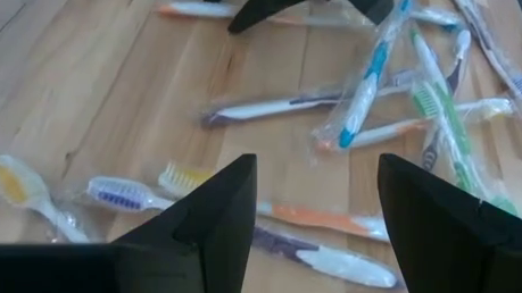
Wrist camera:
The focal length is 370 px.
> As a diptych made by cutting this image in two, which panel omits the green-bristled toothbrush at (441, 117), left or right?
left
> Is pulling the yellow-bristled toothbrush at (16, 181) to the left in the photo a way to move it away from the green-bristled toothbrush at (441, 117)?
yes
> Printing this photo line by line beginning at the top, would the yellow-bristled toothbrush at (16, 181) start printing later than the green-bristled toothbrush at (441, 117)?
yes
